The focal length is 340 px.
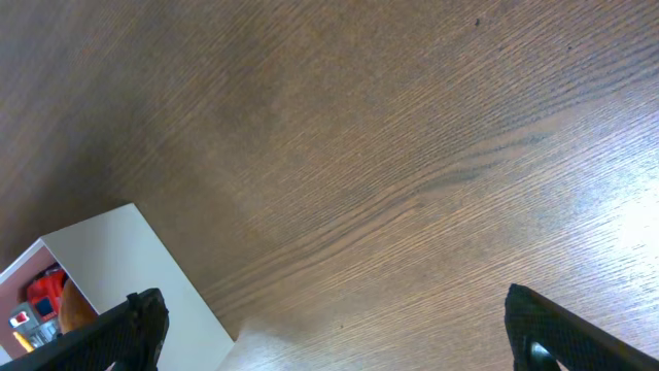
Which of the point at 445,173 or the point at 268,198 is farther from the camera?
the point at 268,198

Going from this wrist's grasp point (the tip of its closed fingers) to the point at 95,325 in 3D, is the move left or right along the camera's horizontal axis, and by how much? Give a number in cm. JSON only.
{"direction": "left", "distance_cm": 5.1}

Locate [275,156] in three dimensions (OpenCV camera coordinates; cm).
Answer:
(-4.5, -2.5, 29.5)

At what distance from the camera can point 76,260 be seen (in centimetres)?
28.2

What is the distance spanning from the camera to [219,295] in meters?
0.354

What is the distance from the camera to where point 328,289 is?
1.029ft

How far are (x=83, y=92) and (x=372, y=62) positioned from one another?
0.971 ft

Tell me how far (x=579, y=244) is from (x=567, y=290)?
1.50 inches

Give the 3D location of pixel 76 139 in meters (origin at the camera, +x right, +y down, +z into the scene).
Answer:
(-0.270, -0.048, 0.358)

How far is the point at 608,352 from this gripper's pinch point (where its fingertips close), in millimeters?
62

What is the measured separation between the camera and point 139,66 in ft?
1.024

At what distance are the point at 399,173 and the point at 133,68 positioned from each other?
26.6 cm

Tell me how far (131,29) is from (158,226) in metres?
0.194

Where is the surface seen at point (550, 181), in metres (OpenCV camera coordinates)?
(0.161, -0.002, 0.238)

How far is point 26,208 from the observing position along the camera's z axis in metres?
0.409

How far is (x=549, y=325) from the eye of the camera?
0.072 metres

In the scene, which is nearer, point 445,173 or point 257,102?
point 445,173

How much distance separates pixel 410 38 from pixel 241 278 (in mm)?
269

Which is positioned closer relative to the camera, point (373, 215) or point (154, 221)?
point (373, 215)

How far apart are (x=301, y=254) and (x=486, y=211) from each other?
0.536 feet

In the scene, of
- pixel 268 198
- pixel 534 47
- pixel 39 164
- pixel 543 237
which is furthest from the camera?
pixel 39 164

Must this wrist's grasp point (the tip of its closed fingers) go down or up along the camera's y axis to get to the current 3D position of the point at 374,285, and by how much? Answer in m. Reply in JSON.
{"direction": "down", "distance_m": 0.056}

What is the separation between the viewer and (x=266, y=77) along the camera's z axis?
0.917 feet

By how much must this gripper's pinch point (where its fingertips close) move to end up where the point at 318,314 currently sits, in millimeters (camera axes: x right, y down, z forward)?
(-7, 92, 230)

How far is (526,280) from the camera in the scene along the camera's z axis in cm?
26.0

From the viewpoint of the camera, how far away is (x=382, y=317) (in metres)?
0.305

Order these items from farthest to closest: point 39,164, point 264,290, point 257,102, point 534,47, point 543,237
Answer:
point 39,164, point 264,290, point 257,102, point 543,237, point 534,47
